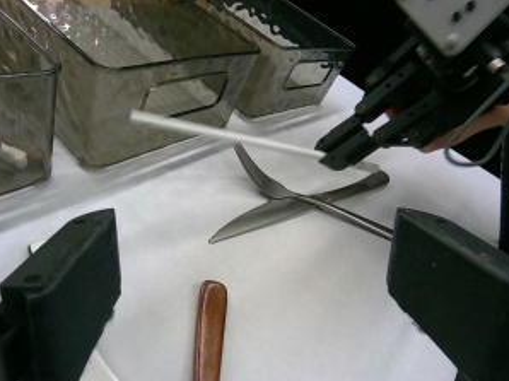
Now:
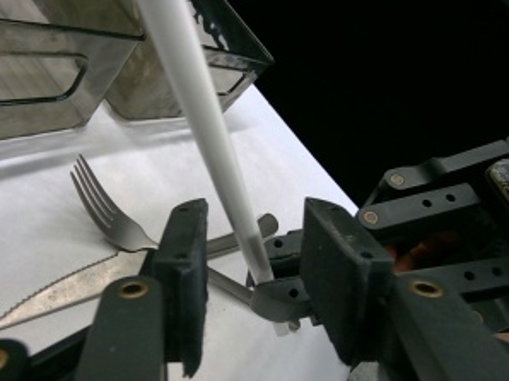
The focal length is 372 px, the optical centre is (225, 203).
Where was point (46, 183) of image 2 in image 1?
[214, 163]
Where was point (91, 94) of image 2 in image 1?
[227, 102]
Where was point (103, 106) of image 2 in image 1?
[234, 111]
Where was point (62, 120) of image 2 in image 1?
[212, 124]
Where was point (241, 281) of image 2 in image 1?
[366, 217]
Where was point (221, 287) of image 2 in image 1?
[350, 221]
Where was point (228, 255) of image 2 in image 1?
[350, 201]
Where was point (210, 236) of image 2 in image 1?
[333, 188]
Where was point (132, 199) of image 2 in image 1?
[269, 168]
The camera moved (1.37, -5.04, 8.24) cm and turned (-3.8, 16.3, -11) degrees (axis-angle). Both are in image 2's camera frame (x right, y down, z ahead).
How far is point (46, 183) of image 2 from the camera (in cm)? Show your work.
Same point in image 1: (214, 163)
Lens distortion: small
Corrected for the turn = (214, 163) rotated by (3.8, -16.3, 11) degrees = (115, 123)
Shift in x = 115 - 46 = 69 px
Pixels from centre = 115 - 225 = -110 px
Depth = (focal length * move right - pixels from centre * move ahead) / shift = (372 * 1.37 - (-110) * 8.24) / 69 = (509.64 - (-906.4)) / 69 = 1416.04 / 69 = 20.5 cm
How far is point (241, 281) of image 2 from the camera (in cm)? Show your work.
Same point in image 1: (366, 217)
Lens distortion: small
Corrected for the turn = (366, 217) rotated by (3.8, -16.3, 11) degrees = (252, 207)
Shift in y = 207 - 281 = -74 px
Pixels from centre = 207 - 203 = 4 px
Depth = (focal length * move down - pixels from centre * move ahead) / shift = (372 * (-5.04) - 4 * 8.24) / (-74) = (-1874.88 - 32.96) / (-74) = -1907.84 / (-74) = 25.8 cm
